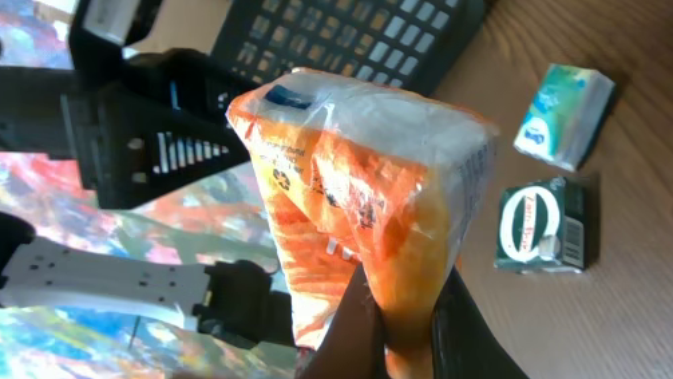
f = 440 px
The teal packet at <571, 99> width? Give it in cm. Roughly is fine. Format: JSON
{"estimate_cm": 5}
